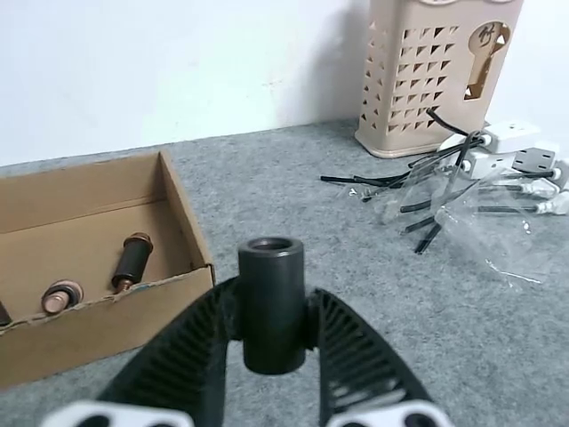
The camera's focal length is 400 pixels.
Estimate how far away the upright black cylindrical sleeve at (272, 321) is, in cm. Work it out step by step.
True size ≈ 4.1 cm
Edge pixels: (270, 236), (274, 373)
Size in pixels = sqrt((274 - 270)^2 + (373 - 236)^2) = 137 px
Depth = focal length * true size / size in pixels = 400 * 4.1 / 137 = 12.0 cm
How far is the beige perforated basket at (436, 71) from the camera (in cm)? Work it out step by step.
True size ≈ 14.7 cm
Edge pixels: (366, 69), (496, 84)
Size in pixels = sqrt((496 - 366)^2 + (84 - 69)^2) = 131 px
Depth = focal length * true size / size in pixels = 400 * 14.7 / 131 = 44.9 cm
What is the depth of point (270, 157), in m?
0.449
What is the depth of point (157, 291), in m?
0.231
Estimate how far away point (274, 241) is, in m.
0.127
